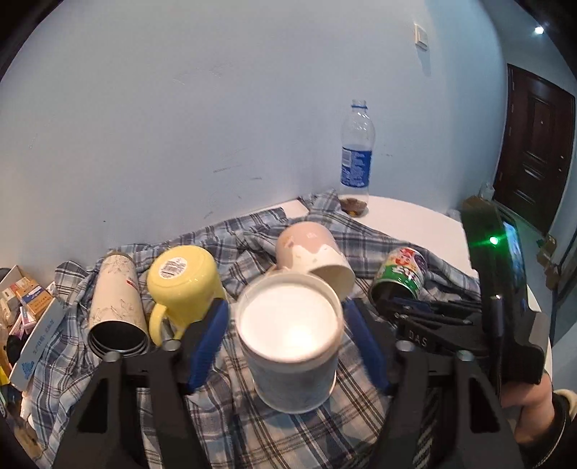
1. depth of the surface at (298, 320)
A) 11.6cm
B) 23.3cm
A) 11.6cm
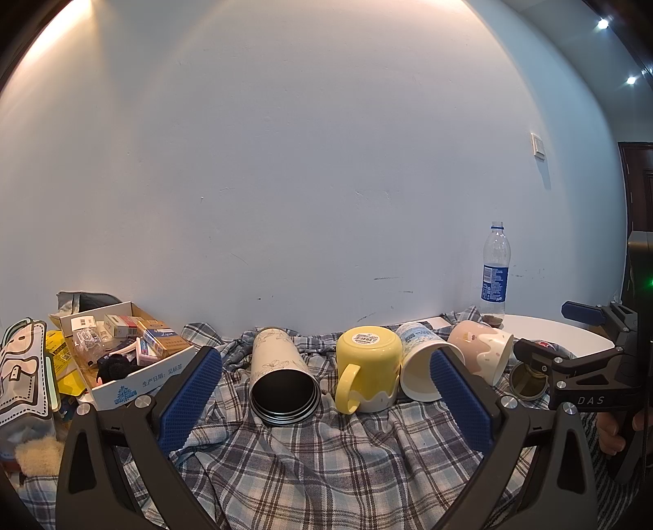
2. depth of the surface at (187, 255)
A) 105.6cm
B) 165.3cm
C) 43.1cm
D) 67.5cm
C) 43.1cm
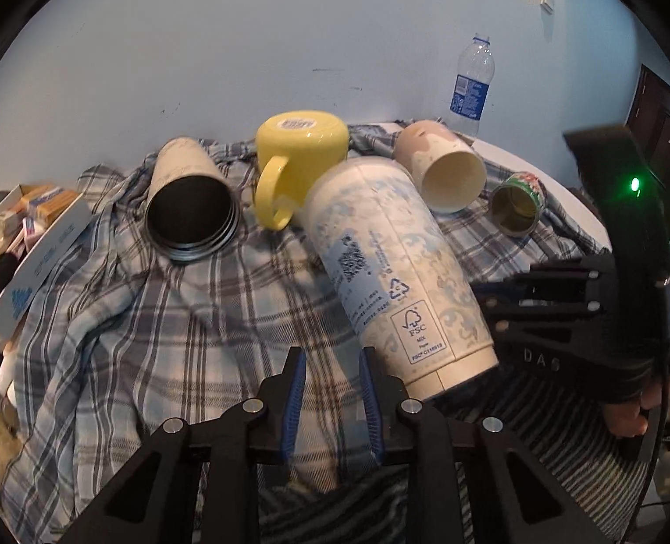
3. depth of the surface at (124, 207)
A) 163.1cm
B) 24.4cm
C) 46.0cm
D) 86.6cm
B) 24.4cm
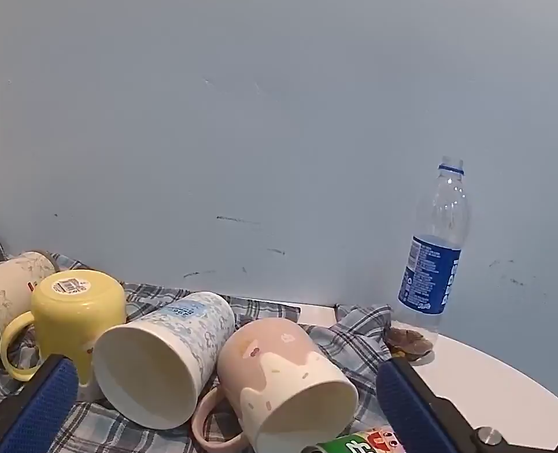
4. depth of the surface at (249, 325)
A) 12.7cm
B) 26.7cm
B) 26.7cm
